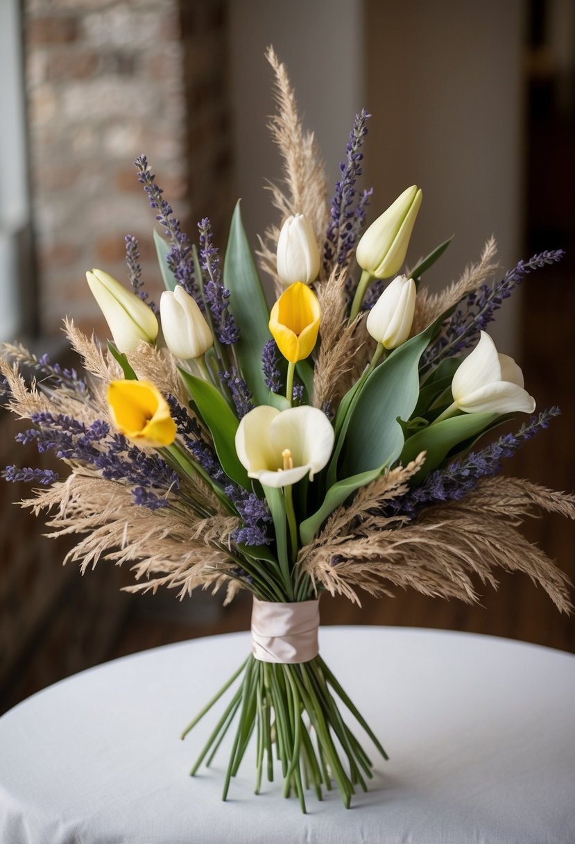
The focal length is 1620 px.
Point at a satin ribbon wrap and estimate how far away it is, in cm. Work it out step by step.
Location: (285, 630)
Edge pixels: (251, 632), (318, 629)
Span in the image = √((318 - 251)² + (632 - 629)²) = 67 px
Physical span ≈ 4.9 cm
Depth = focal length · physical span / span in the image = 1620 · 4.9 / 67 = 118.5 cm
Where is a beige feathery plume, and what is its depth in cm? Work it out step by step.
Location: (447, 547)
Edge pixels: (305, 568), (573, 518)
Span in the image = √((573 - 305)² + (568 - 518)²) = 273 px
Physical span ≈ 19.2 cm
Depth = focal length · physical span / span in the image = 1620 · 19.2 / 273 = 113.9 cm
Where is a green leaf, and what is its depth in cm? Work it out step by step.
Location: (247, 307)
Edge pixels: (237, 203), (261, 402)
Span in the image = √((261 - 237)² + (402 - 203)²) = 200 px
Physical span ≈ 14.8 cm
Depth = focal length · physical span / span in the image = 1620 · 14.8 / 200 = 119.9 cm
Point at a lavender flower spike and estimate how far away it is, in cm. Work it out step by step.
Location: (344, 202)
Edge pixels: (327, 273), (363, 109)
Span in the image = √((363 - 327)² + (273 - 109)²) = 168 px
Physical span ≈ 12.2 cm
Depth = focal length · physical span / span in the image = 1620 · 12.2 / 168 = 117.6 cm
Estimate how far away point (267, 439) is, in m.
1.09
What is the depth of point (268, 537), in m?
1.16
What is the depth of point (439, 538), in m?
1.14
